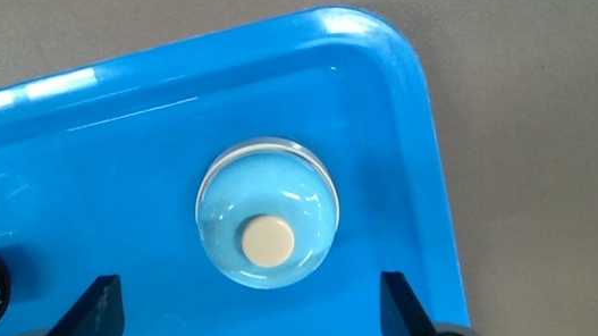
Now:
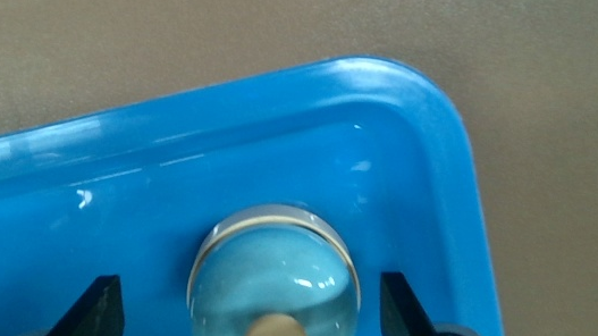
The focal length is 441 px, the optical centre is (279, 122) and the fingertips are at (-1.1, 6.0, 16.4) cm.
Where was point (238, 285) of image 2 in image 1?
[237, 197]
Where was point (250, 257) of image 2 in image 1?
[246, 175]
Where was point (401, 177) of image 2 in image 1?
[370, 111]
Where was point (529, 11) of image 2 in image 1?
out of view
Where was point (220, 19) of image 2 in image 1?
out of view
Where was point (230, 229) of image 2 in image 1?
[230, 155]
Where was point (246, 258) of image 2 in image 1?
[243, 176]
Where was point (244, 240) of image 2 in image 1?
[241, 163]
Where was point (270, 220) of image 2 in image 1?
[263, 147]
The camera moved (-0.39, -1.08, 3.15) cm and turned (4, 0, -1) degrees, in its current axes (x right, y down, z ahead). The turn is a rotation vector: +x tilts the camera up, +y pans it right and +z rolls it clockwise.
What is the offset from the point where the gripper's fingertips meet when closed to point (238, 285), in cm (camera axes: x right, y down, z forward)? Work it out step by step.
Same point in image 1: (237, 197)
Lens distortion: small
Without the rotation = (237, 197) rotated by (-4, 0, 1) degrees = (235, 228)
Parallax in y = 228 - 285 = -57 px
Pixels from centre = 228 - 122 = 106 px
Depth = (focal length · move down - pixels from centre · move ahead) / parallax = (441 · (-1.08) - 106 · 3.15) / (-57) = (-476.28 - 333.9) / (-57) = -810.18 / (-57) = 14.2 cm
Right of the camera = (x - centre x) · depth / focal length = (238 - 279) · 14.2 / 441 = -1.3 cm
Down from the camera = (y - centre y) · depth / focal length = (285 - 122) · 14.2 / 441 = 5.2 cm
Offset = (right, down, depth) - fingertips = (-1.3, 5.2, 14.2) - (-1.1, 6.0, 16.4) = (-0.2, -0.8, -2.2) cm
Between the fingers? yes
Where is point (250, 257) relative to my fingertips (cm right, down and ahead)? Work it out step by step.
Same point in image 1: (246, 175)
Lens distortion: small
Without the rotation = (246, 175) rotated by (-4, 0, 1) degrees = (244, 206)
Parallax in y = 206 - 257 = -51 px
Pixels from centre = 206 - 122 = 84 px
Depth = (focal length · move down - pixels from centre · move ahead) / parallax = (441 · (-1.08) - 84 · 3.15) / (-51) = (-476.28 - 264.6) / (-51) = -740.88 / (-51) = 14.5 cm
Right of the camera = (x - centre x) · depth / focal length = (250 - 279) · 14.5 / 441 = -1.0 cm
Down from the camera = (y - centre y) · depth / focal length = (257 - 122) · 14.5 / 441 = 4.4 cm
Offset = (right, down, depth) - fingertips = (-1.0, 4.4, 14.5) - (-1.1, 6.0, 16.4) = (0.1, -1.6, -1.9) cm
Between the fingers? maybe
